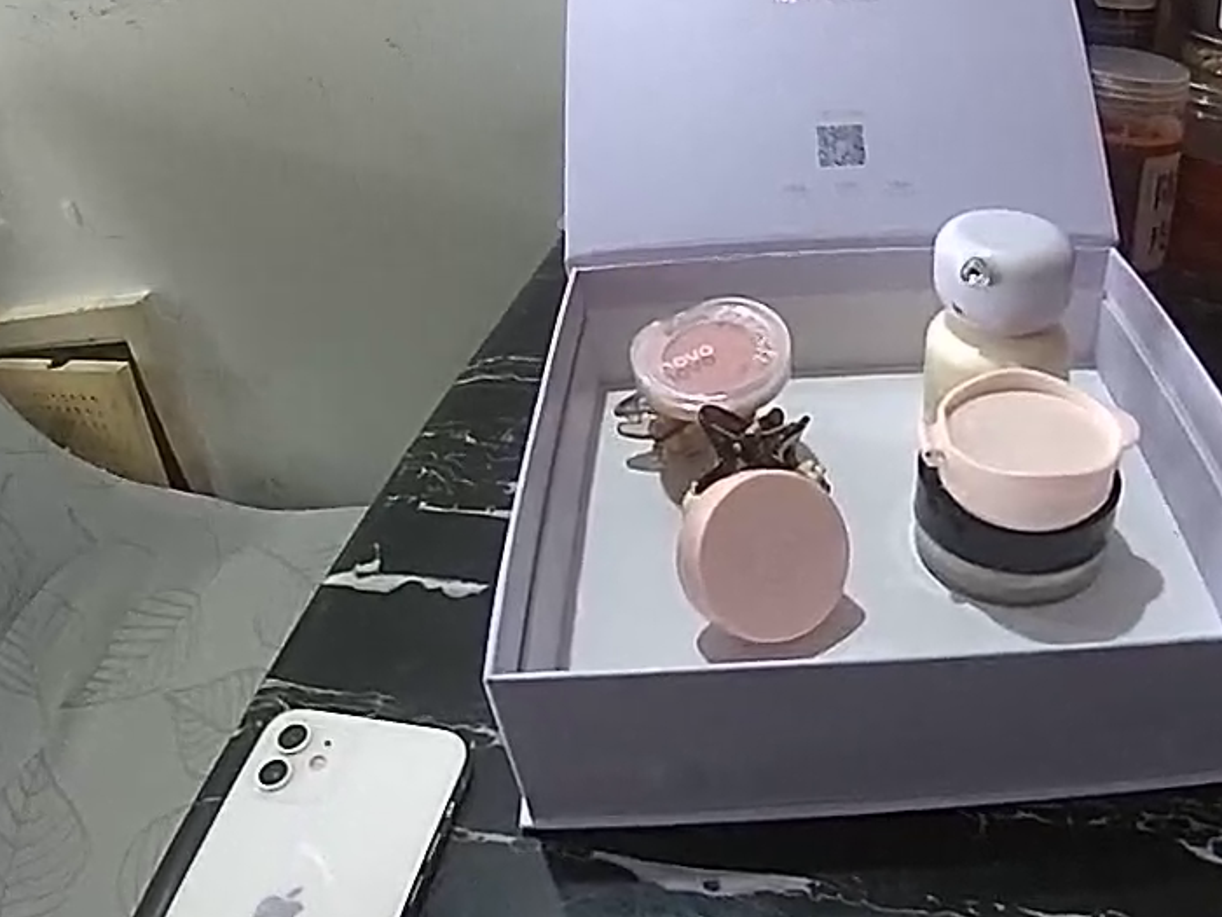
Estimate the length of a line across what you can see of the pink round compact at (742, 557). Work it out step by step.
Physical size ≈ 5.3 cm
Edges: (678, 557), (849, 557)
Apparent size = 849 - 678 = 171 px
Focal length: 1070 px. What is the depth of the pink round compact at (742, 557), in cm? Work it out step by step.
Depth = focal length × physical size / apparent size = 1070 × 5.3 / 171 = 33.2 cm
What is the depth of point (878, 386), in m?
0.434
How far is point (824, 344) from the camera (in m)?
0.437
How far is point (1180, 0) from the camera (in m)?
0.436
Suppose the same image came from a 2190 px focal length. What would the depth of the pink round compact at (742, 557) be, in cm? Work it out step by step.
Depth = focal length × physical size / apparent size = 2190 × 5.3 / 171 = 67.9 cm
